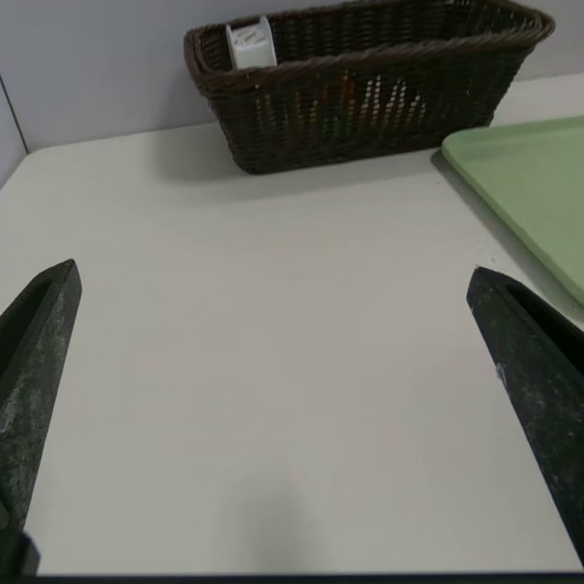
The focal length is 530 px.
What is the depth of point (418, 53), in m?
0.389
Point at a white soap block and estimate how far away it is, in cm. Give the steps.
Pixel: (251, 45)
Opposite edges: (229, 48), (271, 40)
Apparent size = √((271 − 229)² + (48 − 40)²) = 43 px
Physical size ≈ 3.7 cm
Depth = focal length × physical size / apparent size = 530 × 3.7 / 43 = 45.6 cm
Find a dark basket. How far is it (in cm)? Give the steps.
Pixel: (392, 75)
Opposite edges: (209, 102), (528, 54)
Apparent size = √((528 − 209)² + (102 − 54)²) = 323 px
Physical size ≈ 25.6 cm
Depth = focal length × physical size / apparent size = 530 × 25.6 / 323 = 42.0 cm
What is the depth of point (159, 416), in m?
0.264
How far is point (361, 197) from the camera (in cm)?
42.2
